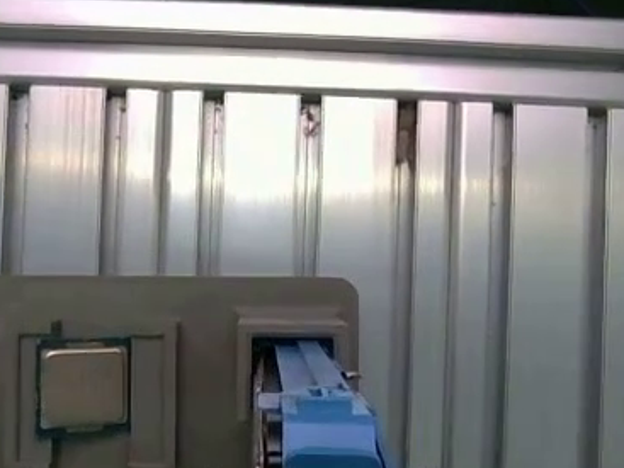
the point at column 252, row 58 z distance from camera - 11.0in
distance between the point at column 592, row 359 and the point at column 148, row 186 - 7.8in
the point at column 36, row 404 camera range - 9.8in
